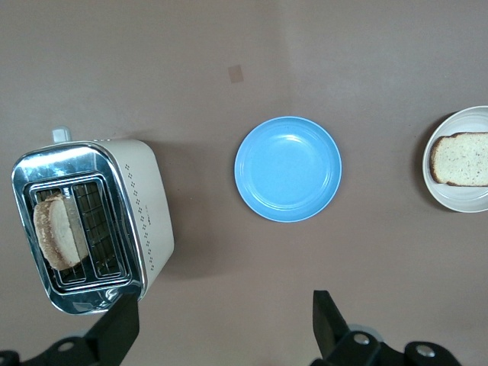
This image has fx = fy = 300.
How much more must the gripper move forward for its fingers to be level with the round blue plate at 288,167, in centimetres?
40.7 centimetres
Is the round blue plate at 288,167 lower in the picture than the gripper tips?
no
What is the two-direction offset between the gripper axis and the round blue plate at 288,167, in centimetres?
9.0 centimetres to the right; 6.3 centimetres up
